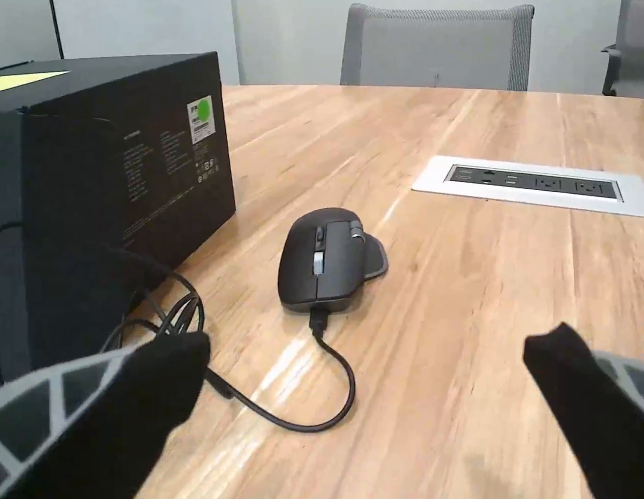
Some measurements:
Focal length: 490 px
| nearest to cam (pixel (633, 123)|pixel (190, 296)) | Pixel (190, 296) |
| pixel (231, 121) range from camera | 0.83 m |
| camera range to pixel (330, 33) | 2.82 m |
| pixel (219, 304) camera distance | 0.35 m |
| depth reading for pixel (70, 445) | 0.07 m |
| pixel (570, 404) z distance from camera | 0.09 m |
